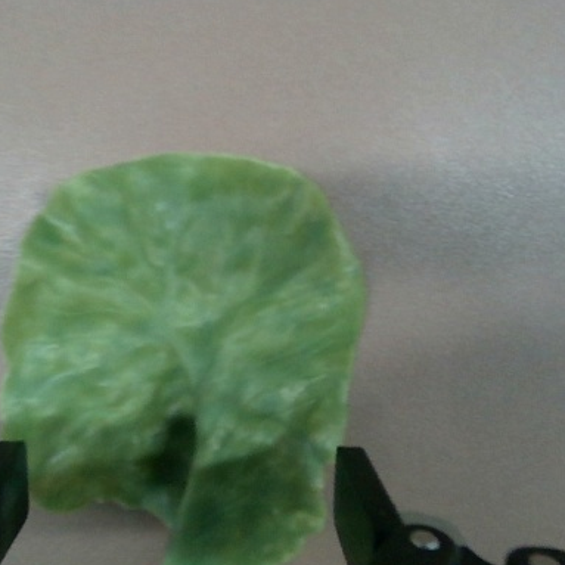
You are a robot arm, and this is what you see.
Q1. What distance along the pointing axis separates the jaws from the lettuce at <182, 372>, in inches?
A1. 0.2 inches

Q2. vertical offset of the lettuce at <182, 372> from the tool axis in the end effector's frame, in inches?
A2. 1.2 inches up

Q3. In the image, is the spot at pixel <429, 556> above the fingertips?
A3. no

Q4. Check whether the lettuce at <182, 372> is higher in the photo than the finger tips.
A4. yes

